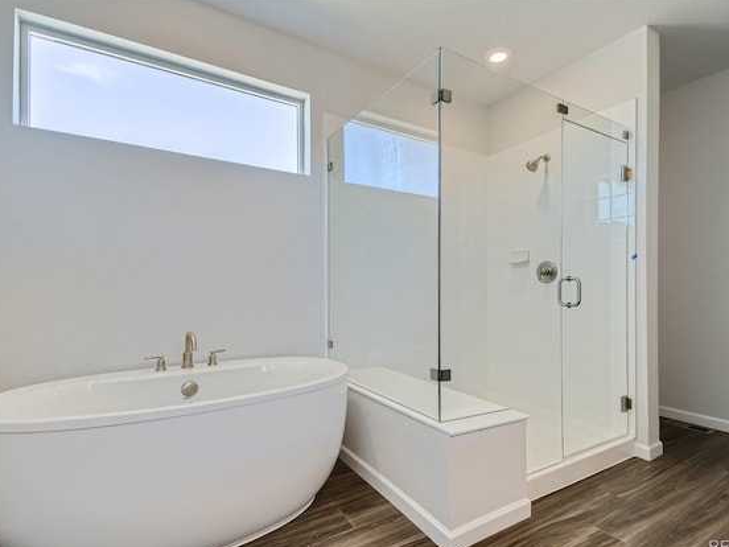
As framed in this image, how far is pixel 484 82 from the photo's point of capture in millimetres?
2832

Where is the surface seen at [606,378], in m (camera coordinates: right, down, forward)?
(1.61, 0.70, 2.44)

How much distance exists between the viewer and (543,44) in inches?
99.1

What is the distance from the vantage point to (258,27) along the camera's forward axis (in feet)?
7.80

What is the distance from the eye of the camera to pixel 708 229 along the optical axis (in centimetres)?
278

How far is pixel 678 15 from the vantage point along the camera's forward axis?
2186 mm

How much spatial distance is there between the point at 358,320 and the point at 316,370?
0.53 m

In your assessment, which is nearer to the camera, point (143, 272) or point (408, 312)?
point (143, 272)

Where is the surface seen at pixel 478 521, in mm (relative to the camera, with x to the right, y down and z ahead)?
(480, 1040, 1543)

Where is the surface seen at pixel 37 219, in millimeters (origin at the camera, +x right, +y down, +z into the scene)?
(-1562, -255, 1805)

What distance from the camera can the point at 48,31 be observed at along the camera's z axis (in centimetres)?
194

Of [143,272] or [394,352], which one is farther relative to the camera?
[394,352]

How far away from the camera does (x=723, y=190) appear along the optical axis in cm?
271

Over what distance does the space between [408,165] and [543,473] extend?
6.42 feet

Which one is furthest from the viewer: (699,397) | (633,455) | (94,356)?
(699,397)

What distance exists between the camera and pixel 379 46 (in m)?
2.56

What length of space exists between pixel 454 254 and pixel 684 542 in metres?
1.97

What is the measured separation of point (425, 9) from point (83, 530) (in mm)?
2910

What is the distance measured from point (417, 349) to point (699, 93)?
3.03 meters

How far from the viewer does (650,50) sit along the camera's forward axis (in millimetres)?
2303

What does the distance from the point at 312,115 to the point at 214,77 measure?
64 cm

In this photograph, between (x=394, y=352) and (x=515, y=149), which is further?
(x=515, y=149)

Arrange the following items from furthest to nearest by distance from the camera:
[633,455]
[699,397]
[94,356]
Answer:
[699,397]
[633,455]
[94,356]
